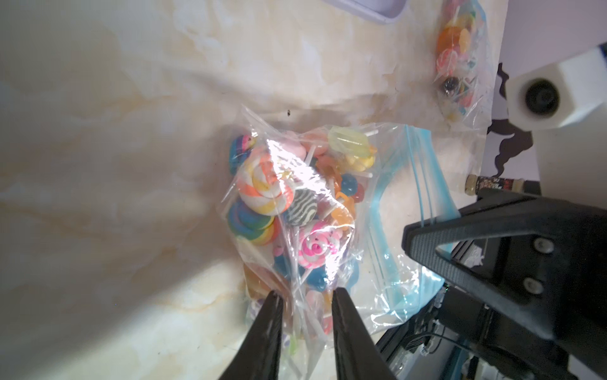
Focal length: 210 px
How far does point [331, 269] sit from point [357, 303]?
(a) 0.039 metres (b) 0.080 metres
b
distance camera point [419, 99]
(a) 0.229 metres (b) 0.405 metres (c) 0.717 metres
a
How far from the camera would you say point [357, 303] is?
(a) 0.075 metres (b) 0.162 metres
b
What distance is there between point [419, 99] and point [413, 102]?
0.015 metres
